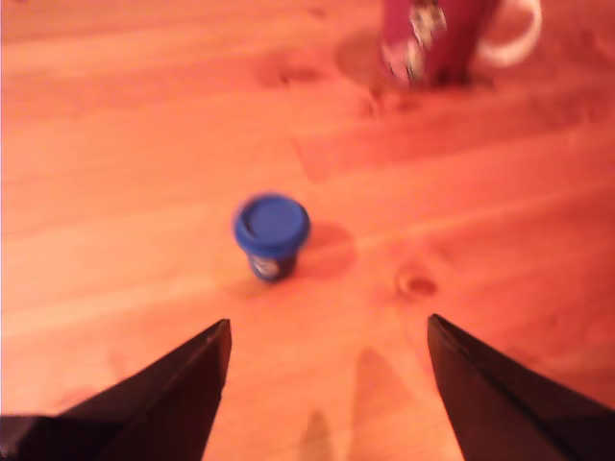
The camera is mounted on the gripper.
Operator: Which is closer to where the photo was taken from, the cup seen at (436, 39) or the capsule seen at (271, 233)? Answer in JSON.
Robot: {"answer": "capsule"}
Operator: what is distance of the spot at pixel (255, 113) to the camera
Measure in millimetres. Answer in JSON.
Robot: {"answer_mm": 301}
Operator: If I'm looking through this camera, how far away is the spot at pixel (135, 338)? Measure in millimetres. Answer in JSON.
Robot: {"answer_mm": 208}
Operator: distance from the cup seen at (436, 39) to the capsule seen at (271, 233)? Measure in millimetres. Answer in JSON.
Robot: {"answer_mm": 188}
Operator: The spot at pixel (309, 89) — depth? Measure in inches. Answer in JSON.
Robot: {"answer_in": 12.6}
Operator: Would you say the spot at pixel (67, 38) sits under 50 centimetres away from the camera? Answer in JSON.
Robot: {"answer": true}
